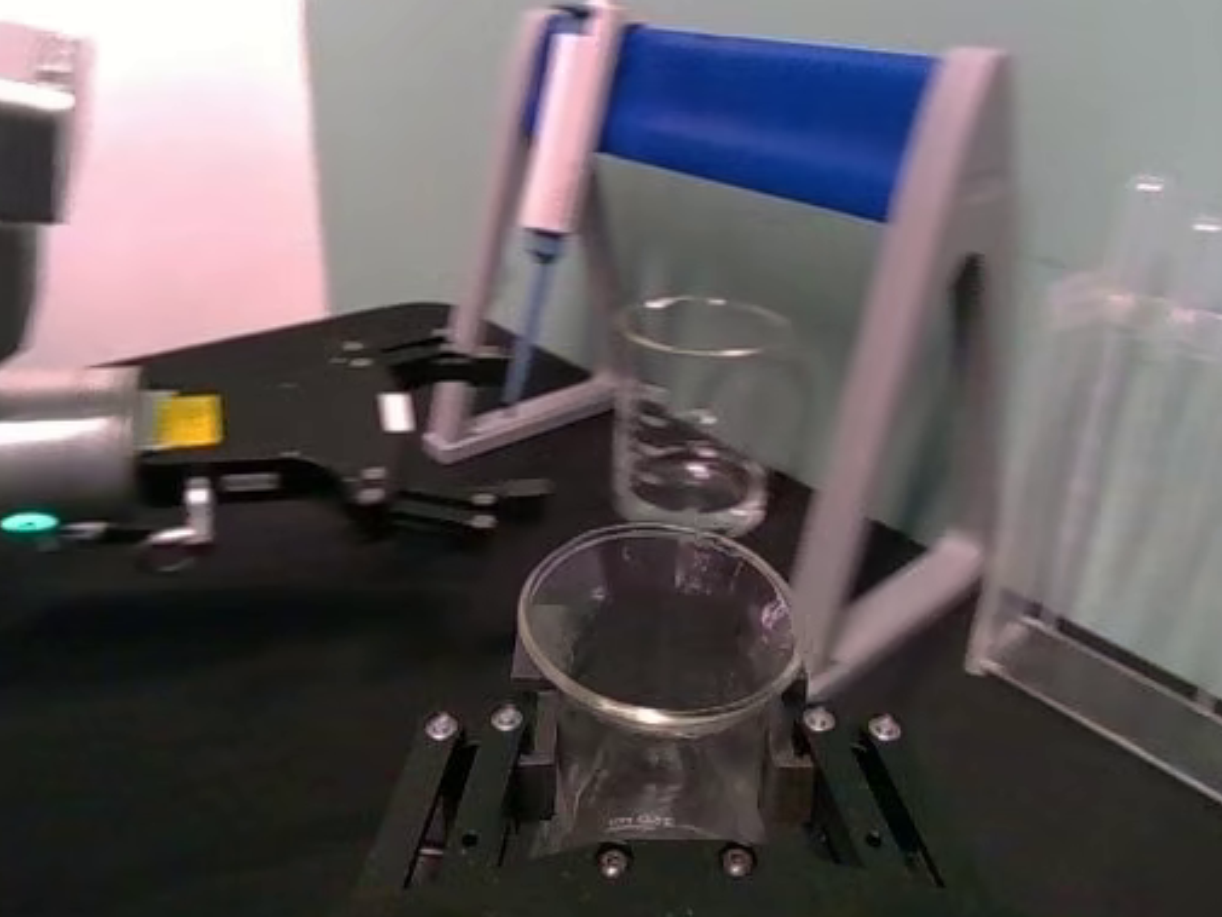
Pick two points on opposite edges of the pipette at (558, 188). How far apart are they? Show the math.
Actual size ~ 3.1 cm
Edge pixels: (526, 182), (583, 194)
Size in pixels = sqrt((583 - 526)**2 + (194 - 182)**2) = 58 px
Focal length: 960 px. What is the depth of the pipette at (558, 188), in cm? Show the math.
Distance from the camera = focal length * actual size / size in pixels = 960 * 3.1 / 58 = 51.3 cm
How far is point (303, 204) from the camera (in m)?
1.08
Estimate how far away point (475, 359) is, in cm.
42.1
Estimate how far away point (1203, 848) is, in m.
0.35
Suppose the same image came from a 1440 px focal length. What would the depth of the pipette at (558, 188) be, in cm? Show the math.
Distance from the camera = focal length * actual size / size in pixels = 1440 * 3.1 / 58 = 77.0 cm
